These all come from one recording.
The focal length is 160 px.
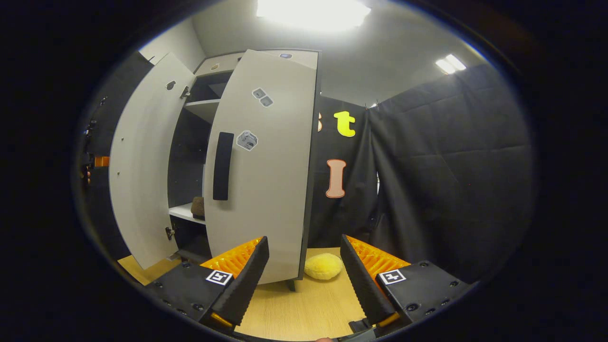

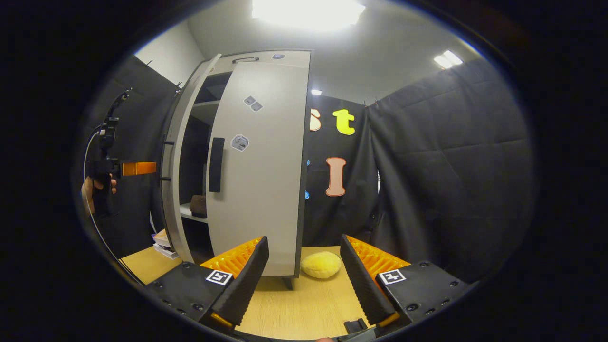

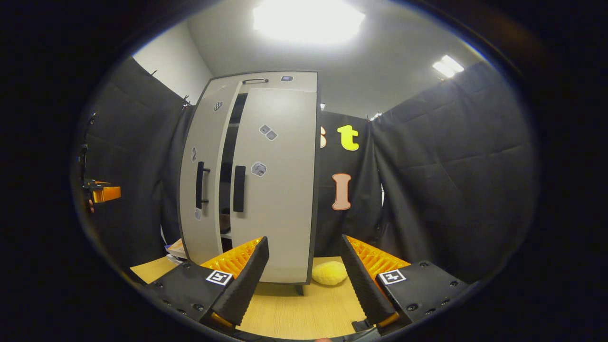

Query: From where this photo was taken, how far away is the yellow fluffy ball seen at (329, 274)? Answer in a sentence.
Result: The camera is separated from the yellow fluffy ball seen at (329, 274) by 564 millimeters.
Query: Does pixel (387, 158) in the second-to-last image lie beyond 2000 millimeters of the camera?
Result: no
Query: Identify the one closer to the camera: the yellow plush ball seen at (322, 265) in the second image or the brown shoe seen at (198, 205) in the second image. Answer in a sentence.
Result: Between the yellow plush ball seen at (322, 265) in the second image and the brown shoe seen at (198, 205) in the second image, the one closer to the camera is the brown shoe.
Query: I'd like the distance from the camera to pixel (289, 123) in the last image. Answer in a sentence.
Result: Seen from the camera, pixel (289, 123) in the last image lies at a depth of 468 millimeters.
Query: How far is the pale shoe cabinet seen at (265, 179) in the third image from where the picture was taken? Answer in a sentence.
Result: Measured from the camera, the pale shoe cabinet seen at (265, 179) in the third image is 447 millimeters away.
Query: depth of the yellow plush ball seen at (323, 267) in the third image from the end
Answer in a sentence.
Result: The camera is separated from the yellow plush ball seen at (323, 267) in the third image from the end by 544 millimeters.
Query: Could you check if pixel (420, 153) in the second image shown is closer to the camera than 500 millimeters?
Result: no
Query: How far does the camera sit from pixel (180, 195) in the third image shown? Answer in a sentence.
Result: The z-distance from the camera to pixel (180, 195) in the third image shown is 461 millimeters.
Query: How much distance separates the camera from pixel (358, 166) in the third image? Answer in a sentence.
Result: In camera coordinates, pixel (358, 166) in the third image has a depth of 1159 millimeters.
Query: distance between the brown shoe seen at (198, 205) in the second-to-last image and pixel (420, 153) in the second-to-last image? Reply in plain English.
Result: Straight-line distance, the brown shoe seen at (198, 205) in the second-to-last image to pixel (420, 153) in the second-to-last image: 1054 millimeters.
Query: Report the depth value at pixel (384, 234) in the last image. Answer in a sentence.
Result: The camera's distance to pixel (384, 234) in the last image comes out to 938 millimeters.
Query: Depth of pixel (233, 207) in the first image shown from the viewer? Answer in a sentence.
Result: The depth of pixel (233, 207) in the first image shown is 287 millimeters.
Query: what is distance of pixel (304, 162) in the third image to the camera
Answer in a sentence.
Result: Pixel (304, 162) in the third image has a depth from the camera of 461 millimeters.
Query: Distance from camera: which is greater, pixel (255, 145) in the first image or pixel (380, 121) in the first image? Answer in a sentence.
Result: Between pixel (255, 145) in the first image and pixel (380, 121) in the first image, the more distant from the lens is pixel (380, 121) in the first image.
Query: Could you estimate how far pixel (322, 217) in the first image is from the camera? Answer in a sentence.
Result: The distance from the camera to pixel (322, 217) in the first image is 1052 millimeters.
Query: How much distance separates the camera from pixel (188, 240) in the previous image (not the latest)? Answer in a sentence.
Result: As far as I can tell, pixel (188, 240) in the previous image (not the latest) is 444 millimeters from the camera.
